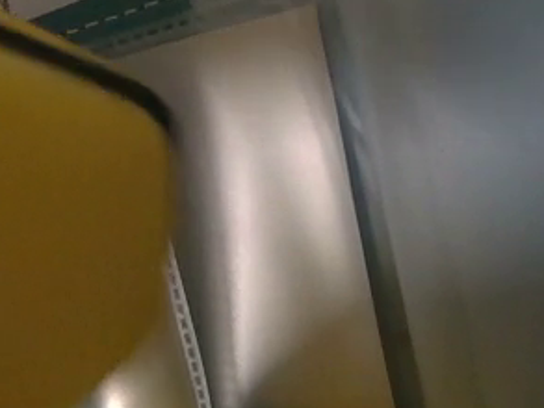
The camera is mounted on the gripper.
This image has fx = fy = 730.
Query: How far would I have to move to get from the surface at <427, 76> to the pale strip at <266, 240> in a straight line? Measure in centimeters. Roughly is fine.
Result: Roughly 3 centimeters.
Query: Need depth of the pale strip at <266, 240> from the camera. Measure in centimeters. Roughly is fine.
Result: Maybe 9 centimeters.
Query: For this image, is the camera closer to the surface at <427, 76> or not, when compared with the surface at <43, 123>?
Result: No.
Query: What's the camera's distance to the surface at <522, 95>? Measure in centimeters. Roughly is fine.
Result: Close to 7 centimeters.
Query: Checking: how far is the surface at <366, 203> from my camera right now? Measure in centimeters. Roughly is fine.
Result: Somewhere near 8 centimeters.
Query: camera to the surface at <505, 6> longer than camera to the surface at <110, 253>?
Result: Yes.
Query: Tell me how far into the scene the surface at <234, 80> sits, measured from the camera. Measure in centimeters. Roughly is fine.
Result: The depth is 8 centimeters.
